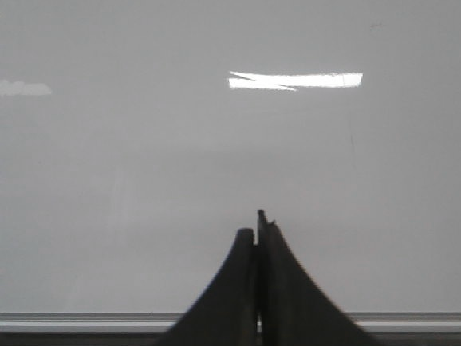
Prompt: The bare board at (120, 167) vs the rail at (80, 320), closer to tool tip?
Response: the bare board

